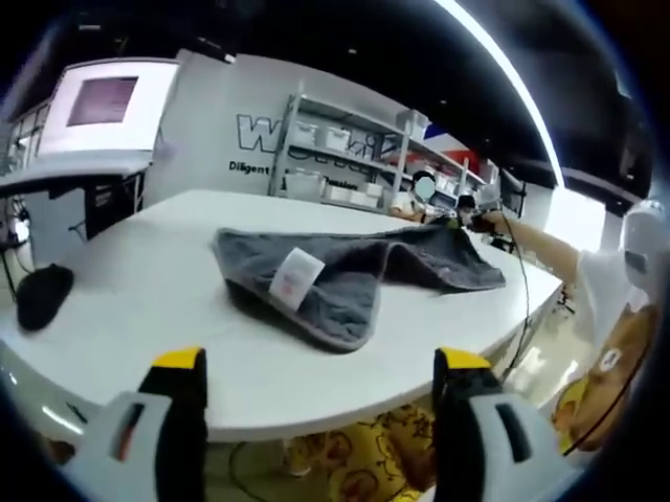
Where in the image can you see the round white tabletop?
(136, 303)

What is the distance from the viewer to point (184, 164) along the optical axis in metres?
2.10

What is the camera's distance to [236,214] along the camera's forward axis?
0.59m

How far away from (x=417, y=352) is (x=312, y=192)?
71.19 inches

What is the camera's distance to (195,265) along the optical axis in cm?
25.7

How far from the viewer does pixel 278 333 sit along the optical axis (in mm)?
181

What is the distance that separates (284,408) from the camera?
0.11 meters

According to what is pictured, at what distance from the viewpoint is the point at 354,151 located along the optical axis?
298.7cm

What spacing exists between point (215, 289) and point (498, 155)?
6037 mm

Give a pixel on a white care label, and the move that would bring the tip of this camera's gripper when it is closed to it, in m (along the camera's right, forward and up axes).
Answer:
[295, 277], offset (-0.025, 0.051, 0.029)

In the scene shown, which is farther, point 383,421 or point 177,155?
point 177,155

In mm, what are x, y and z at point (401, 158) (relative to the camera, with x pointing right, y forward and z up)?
(933, 2580, 1211)

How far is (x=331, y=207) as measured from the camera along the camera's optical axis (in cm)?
123.7

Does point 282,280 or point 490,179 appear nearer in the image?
point 282,280

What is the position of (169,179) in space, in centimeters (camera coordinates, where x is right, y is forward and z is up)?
(-196.2, 205.2, 87.9)

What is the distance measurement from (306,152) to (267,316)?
9.462ft

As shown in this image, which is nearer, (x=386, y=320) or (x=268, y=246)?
(x=386, y=320)

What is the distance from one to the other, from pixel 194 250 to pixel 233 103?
9.000 feet

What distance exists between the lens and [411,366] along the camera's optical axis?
0.17 metres
